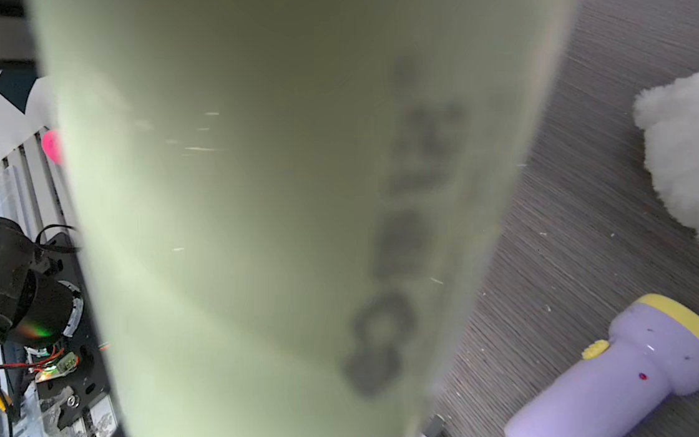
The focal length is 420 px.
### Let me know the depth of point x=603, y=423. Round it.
27 cm.

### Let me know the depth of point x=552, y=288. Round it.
34 cm.

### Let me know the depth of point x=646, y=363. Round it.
27 cm.

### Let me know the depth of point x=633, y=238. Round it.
34 cm.

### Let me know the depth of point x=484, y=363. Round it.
32 cm.

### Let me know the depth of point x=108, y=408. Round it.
36 cm.

